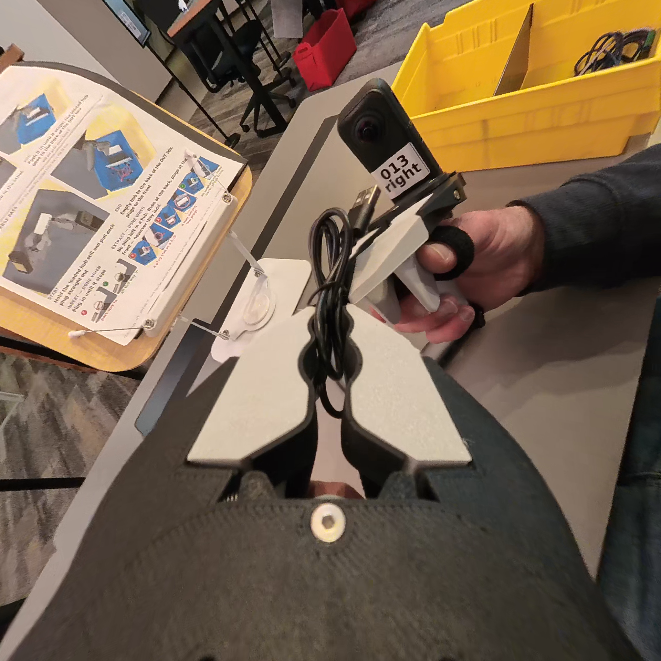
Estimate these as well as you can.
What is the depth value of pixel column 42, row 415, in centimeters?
257.9 cm
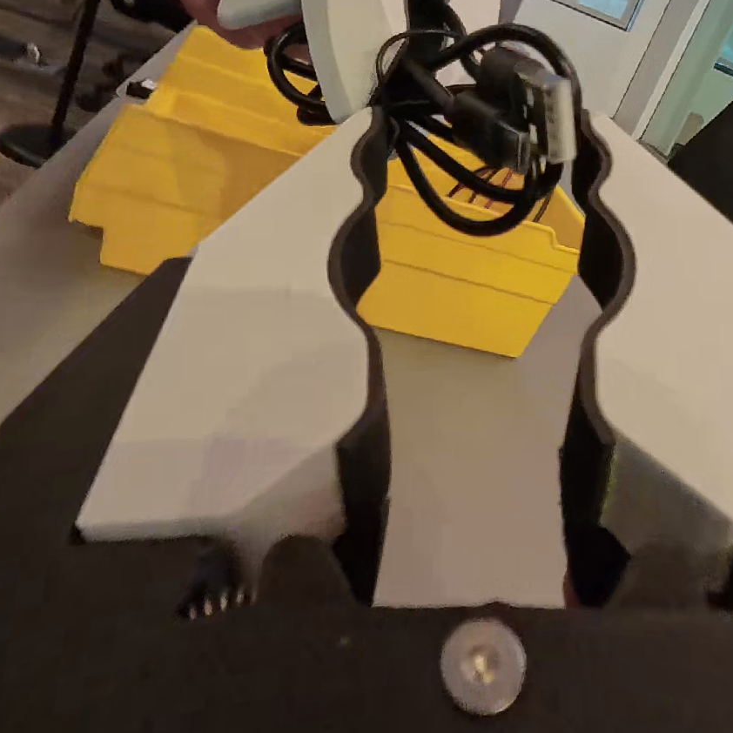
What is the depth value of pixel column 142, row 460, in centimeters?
7.6 cm
